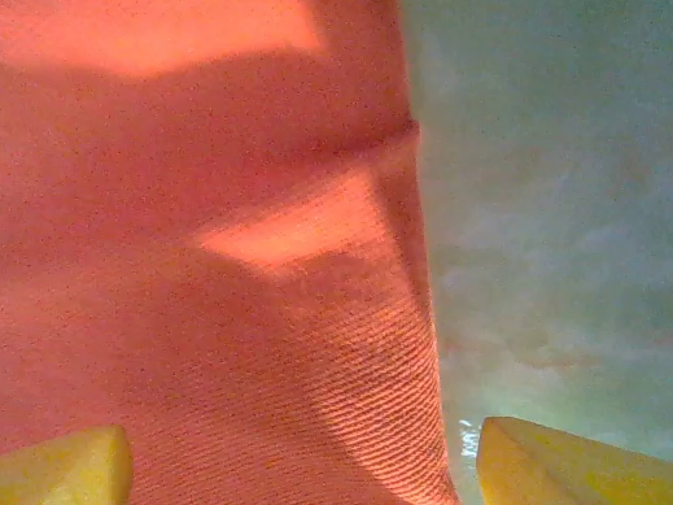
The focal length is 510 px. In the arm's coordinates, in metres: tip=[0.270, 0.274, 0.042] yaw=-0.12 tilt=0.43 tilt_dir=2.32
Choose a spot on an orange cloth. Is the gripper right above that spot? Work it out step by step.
Orange cloth: pixel (149, 222)
Going straight down, the gripper lands at: (328, 408)
Gap right in the image ≈ -0.040 m
Gap up in the image ≈ 0.039 m
Image right, in the arm's axes = (cos(yaw), sin(yaw)) = (cos(-0.12), sin(-0.12)) = (0.993, -0.120)
Image up, in the arm's axes = (-sin(yaw), cos(yaw)) = (0.120, 0.993)
Move = gap right * image right + gap up * image up = -0.040 * (0.993, -0.120) + 0.039 * (0.120, 0.993) = (-0.035, 0.044) m
Target = tip + move = (0.270, 0.274) + (-0.035, 0.044) = (0.235, 0.318) m
Distance to move = sqrt((-0.035)^2 + 0.044^2) = 0.056 m
Lined up (within 0.02 m)? 0.056 >= 0.02, so no
